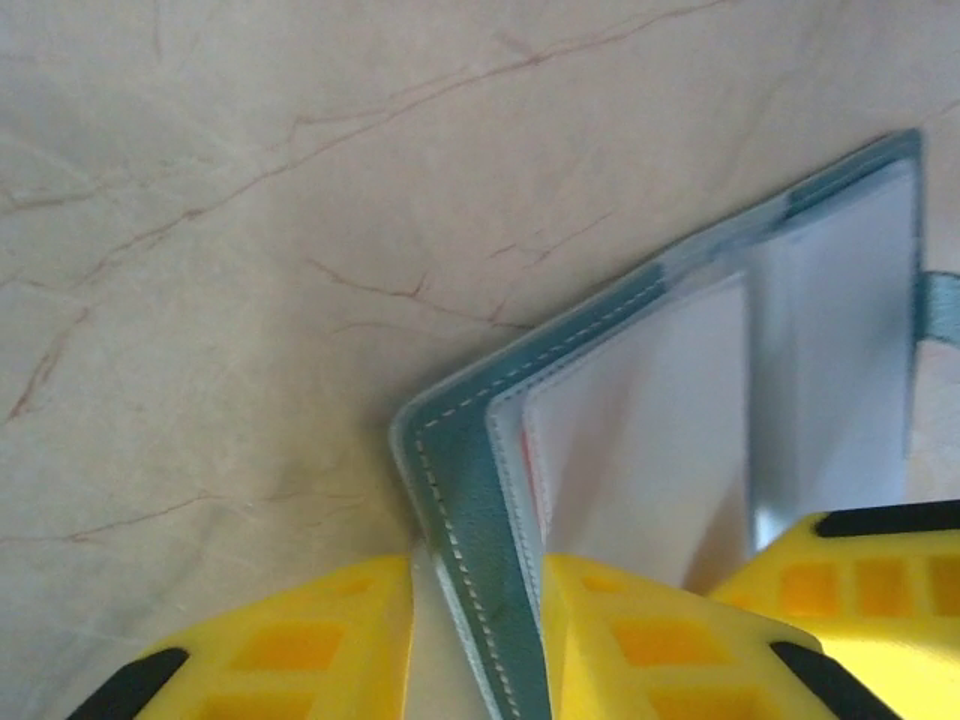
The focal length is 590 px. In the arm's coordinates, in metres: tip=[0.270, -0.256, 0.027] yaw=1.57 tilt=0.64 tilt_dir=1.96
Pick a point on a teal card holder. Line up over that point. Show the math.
Teal card holder: at (468, 518)
Spot straight below the gripper: (458, 570)
Gap right in the picture ~ 0.002 m
Gap up in the picture ~ 0.009 m
Picture right, in the arm's axes = (cos(yaw), sin(yaw)) = (cos(1.57), sin(1.57)) = (0.001, 1.000)
Picture up, in the arm's axes = (-sin(yaw), cos(yaw)) = (-1.000, 0.001)
Move = gap right * picture right + gap up * picture up = 0.002 * (0.001, 1.000) + 0.009 * (-1.000, 0.001) = (-0.009, 0.002) m
Goal = tip + move = (0.270, -0.256) + (-0.009, 0.002) = (0.261, -0.254) m
Distance to move = sqrt((-0.009)**2 + 0.002**2) = 0.009 m
Already lined up (within 0.02 m)? 0.009 < 0.02, so yes
